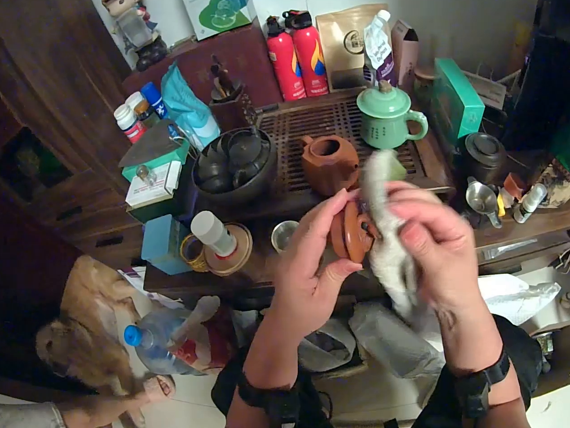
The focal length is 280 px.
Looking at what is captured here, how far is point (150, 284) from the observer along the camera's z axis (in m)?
0.609

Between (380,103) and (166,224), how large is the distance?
463mm

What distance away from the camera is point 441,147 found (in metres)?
0.548

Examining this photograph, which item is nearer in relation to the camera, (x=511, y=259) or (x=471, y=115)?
(x=471, y=115)

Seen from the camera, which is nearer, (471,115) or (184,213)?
(471,115)

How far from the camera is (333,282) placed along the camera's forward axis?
236mm

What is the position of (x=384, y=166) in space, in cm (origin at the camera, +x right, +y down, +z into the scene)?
(9.6, -4.7, 25.7)

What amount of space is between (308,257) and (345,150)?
0.845 ft

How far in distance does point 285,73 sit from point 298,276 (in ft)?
1.900

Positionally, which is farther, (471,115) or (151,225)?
(151,225)

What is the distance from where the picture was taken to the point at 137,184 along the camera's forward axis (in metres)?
0.563

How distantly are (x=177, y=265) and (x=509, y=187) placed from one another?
702mm

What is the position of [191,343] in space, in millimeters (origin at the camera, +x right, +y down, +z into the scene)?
(-234, 303, 588)

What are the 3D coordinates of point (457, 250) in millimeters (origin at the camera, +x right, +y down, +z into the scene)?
(142, 30, 196)

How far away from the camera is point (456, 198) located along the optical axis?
464 mm

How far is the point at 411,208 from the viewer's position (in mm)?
192

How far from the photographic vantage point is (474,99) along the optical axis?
376 mm

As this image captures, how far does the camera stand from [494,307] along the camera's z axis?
47.3 centimetres

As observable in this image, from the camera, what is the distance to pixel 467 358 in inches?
8.47

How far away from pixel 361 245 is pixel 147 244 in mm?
462

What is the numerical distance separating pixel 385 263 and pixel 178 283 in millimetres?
532
